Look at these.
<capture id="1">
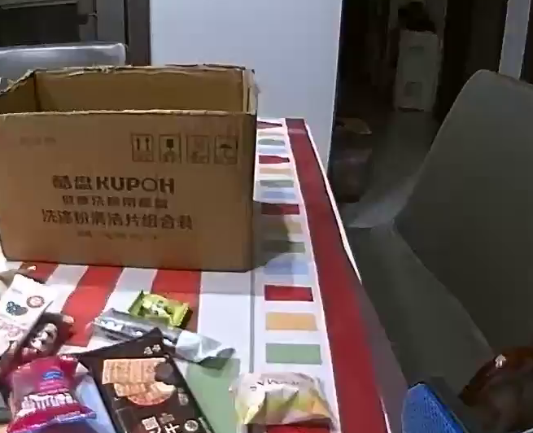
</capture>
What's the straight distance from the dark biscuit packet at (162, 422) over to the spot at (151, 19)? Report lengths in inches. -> 55.8 in
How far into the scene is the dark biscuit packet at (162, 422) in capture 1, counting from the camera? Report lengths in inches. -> 10.8 in
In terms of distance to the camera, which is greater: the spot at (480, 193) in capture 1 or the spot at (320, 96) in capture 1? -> the spot at (320, 96) in capture 1
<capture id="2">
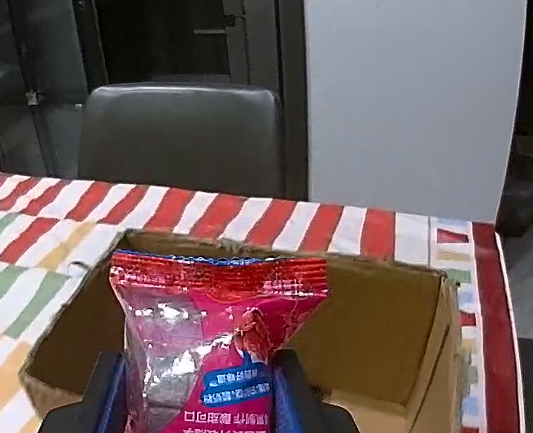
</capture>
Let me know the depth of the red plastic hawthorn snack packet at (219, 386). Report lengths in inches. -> 4.0 in
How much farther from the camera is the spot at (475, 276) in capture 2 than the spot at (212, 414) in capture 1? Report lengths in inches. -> 8.9 in
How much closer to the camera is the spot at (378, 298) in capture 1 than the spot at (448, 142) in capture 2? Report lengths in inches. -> 20.3 in
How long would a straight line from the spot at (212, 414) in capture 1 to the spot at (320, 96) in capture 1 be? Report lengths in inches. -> 55.1 in
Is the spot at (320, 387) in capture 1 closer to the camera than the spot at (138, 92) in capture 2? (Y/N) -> Y
